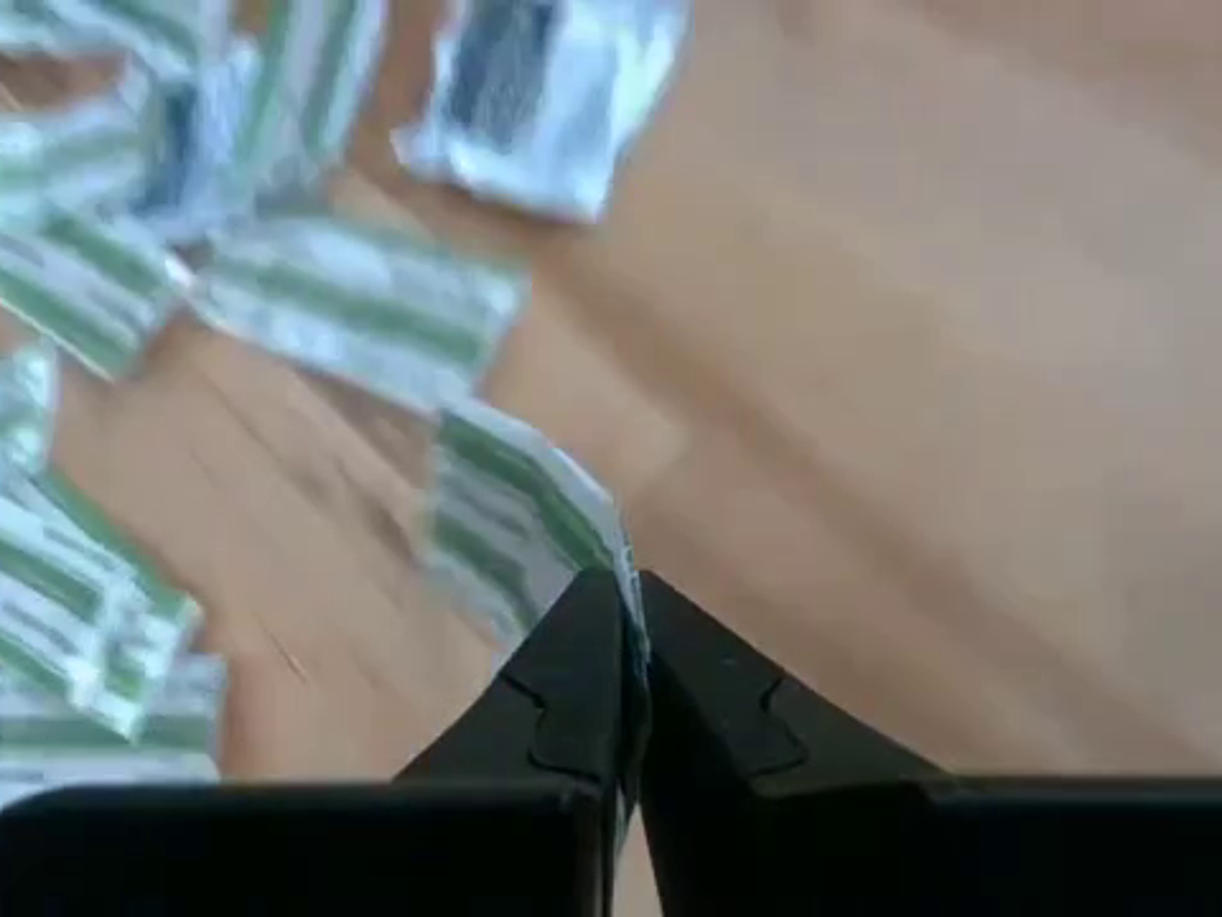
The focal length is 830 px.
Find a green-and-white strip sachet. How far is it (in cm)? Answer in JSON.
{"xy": [388, 309], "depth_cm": 17.9}
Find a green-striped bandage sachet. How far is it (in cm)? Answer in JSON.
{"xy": [87, 278], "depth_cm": 21.0}
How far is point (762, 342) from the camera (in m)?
0.151
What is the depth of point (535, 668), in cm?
7.5
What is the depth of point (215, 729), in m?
0.174
